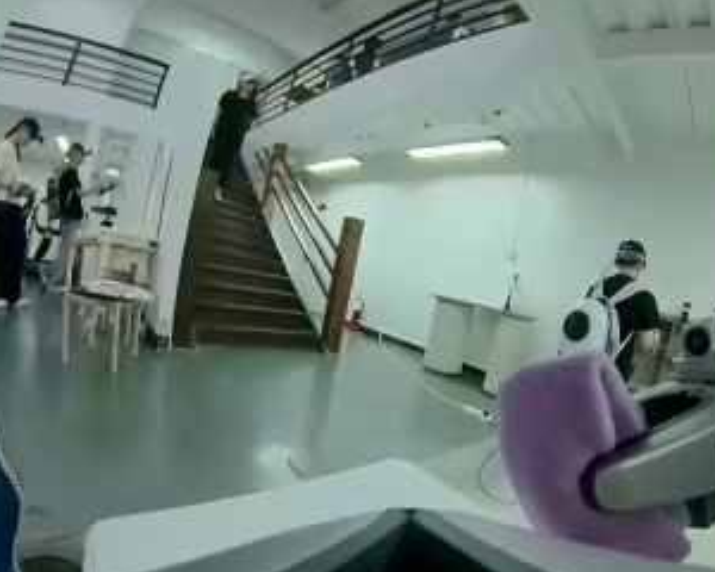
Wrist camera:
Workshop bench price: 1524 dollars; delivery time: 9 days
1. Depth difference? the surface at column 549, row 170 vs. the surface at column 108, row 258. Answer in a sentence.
It's 2 feet farther away.
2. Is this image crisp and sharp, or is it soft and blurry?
It is soft and somewhat blurry, with little fine detail.
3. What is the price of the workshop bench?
1524 dollars
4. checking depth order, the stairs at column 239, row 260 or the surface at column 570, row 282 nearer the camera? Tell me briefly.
Should be the surface at column 570, row 282.
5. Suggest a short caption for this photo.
People in a white-walled workspace with a staircase
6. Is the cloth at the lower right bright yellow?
No, the cloth is purple.
